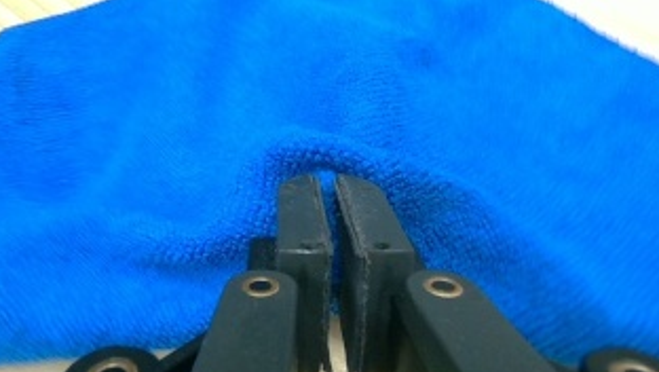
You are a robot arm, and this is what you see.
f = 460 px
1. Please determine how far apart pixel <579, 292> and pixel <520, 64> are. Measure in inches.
4.0in
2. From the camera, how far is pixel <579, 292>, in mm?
109mm
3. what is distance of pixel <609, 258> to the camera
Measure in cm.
12.5cm
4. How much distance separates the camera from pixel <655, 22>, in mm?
207mm
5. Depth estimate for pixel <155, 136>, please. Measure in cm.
15.9cm
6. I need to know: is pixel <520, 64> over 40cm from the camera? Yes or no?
No
